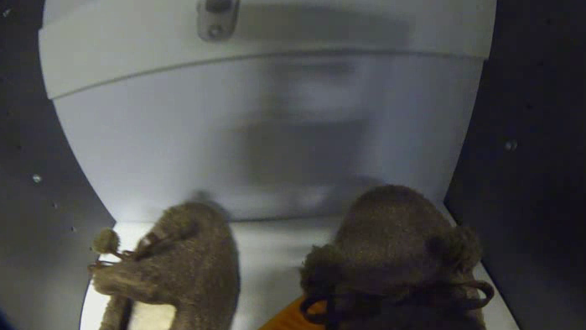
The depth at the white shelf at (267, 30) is 13.7 centimetres.
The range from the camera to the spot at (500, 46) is 12.1 centimetres.
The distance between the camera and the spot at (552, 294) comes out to 8.3 centimetres.
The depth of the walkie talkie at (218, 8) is 12.8 centimetres.
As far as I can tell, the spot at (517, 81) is 11.4 centimetres from the camera.
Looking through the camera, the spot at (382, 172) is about 20.2 centimetres away.
